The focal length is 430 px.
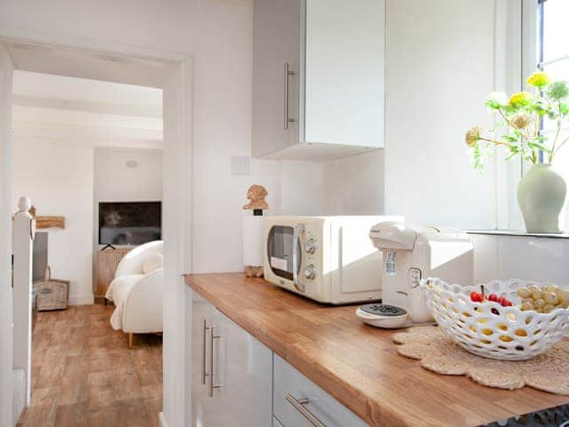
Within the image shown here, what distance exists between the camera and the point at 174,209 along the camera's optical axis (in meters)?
2.12

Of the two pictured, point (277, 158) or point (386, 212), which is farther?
point (277, 158)

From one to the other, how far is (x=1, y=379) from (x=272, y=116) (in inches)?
63.4

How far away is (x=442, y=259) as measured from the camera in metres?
1.25

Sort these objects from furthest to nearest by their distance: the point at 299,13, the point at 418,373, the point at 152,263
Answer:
the point at 152,263 → the point at 299,13 → the point at 418,373

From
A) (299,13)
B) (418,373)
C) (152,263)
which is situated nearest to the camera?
(418,373)

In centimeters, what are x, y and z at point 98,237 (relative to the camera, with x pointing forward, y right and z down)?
(656, -281, 36)

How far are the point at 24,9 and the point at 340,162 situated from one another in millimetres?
1485

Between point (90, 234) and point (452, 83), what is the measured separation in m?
5.56

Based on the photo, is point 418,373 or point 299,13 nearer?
point 418,373

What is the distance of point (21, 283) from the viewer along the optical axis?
2.67m

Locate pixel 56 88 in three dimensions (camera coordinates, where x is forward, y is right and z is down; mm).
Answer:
(4244, -2228, -1223)

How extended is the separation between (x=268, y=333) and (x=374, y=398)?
42 cm

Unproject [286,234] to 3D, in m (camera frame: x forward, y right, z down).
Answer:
(1.64, 0.01, 0.08)

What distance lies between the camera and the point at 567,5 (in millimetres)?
1719

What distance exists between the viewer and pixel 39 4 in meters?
1.77

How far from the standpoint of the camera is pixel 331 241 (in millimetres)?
1416

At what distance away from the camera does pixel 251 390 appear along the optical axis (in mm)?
1266

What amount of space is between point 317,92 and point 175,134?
832mm

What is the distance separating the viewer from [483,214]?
192 centimetres

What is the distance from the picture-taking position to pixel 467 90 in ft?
6.24

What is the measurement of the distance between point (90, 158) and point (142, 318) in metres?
3.24

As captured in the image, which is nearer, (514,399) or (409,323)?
(514,399)
